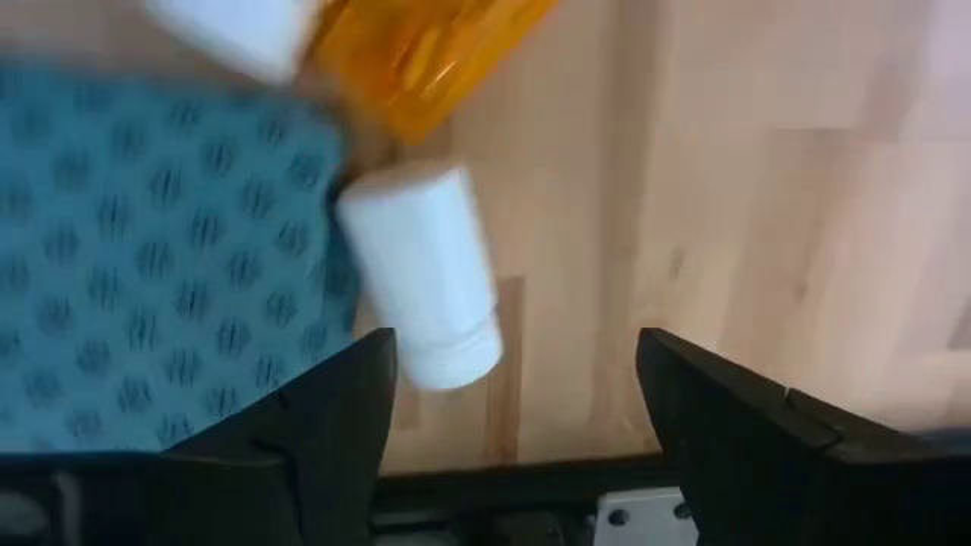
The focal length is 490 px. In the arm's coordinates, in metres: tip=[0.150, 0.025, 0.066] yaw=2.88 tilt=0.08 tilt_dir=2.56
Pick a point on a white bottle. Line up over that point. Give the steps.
White bottle: at (405, 207)
Where the gripper would land: (497, 246)
Error right in the picture ≈ -0.029 m
Error up in the picture ≈ 0.023 m
Picture right, in the arm's axes = (cos(yaw), sin(yaw)) = (cos(2.88), sin(2.88)) = (-0.966, 0.259)
Picture up, in the arm's axes = (-sin(yaw), cos(yaw)) = (-0.259, -0.966)
Move = error right × picture right + error up × picture up = -0.029 × (-0.966, 0.259) + 0.023 × (-0.259, -0.966) = (0.022, -0.030) m
Goal = tip + move = (0.150, 0.025) + (0.022, -0.030) = (0.172, -0.005) m
Length of the move = √(0.022² + (-0.030)²) = 0.037 m
Lined up already (within 0.02 m)? 0.037 ≥ 0.02, so no
